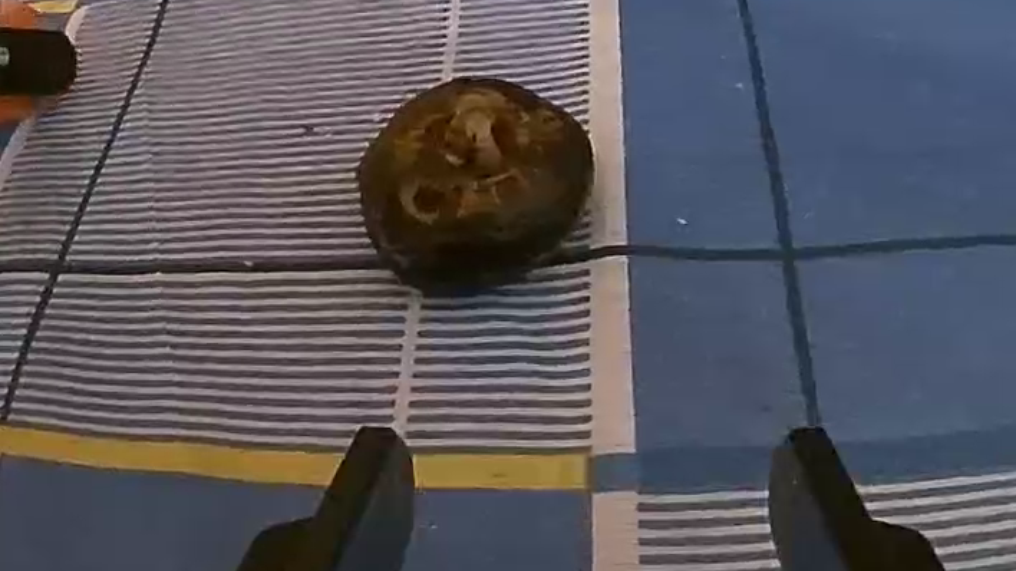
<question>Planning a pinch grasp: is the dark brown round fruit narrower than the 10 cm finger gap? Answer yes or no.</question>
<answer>Yes</answer>
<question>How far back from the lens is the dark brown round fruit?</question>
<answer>Roughly 16.8 cm</answer>
